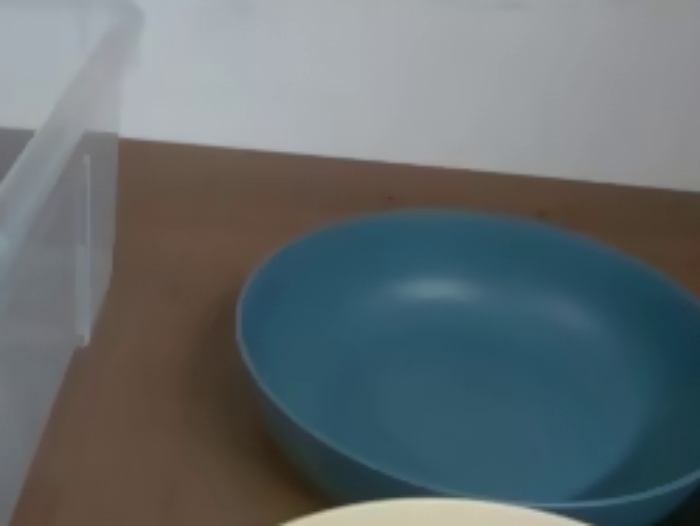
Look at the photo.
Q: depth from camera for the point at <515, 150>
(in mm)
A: It's about 624 mm away.
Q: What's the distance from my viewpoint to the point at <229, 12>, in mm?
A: Around 584 mm.
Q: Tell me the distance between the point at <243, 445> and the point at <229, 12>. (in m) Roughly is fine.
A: 0.32 m
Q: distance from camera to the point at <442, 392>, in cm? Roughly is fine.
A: Roughly 41 cm from the viewpoint.
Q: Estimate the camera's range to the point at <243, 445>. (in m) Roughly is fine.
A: It's about 0.37 m away.
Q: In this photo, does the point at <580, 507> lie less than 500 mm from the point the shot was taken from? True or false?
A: true
